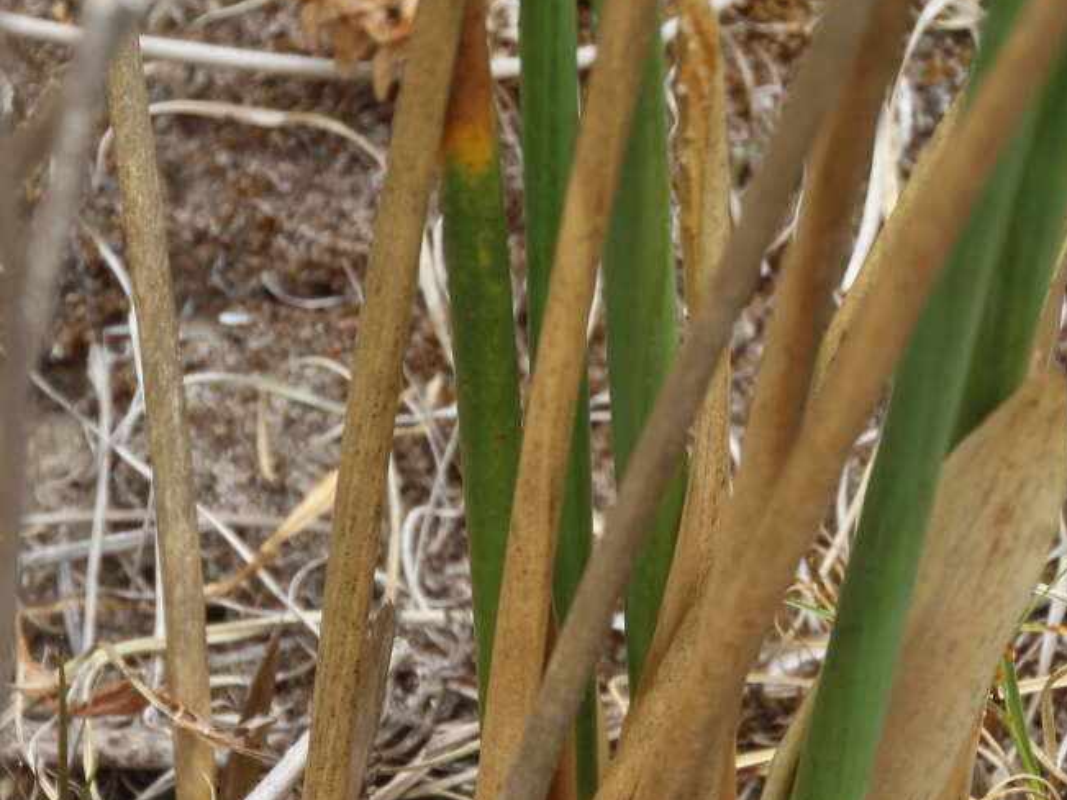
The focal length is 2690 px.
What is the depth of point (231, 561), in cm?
25.0
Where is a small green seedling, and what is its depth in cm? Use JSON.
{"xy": [1031, 763], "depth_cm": 19.9}
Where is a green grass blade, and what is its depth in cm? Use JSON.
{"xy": [481, 358], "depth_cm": 16.5}
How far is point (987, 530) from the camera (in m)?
0.163
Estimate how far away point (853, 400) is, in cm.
13.9
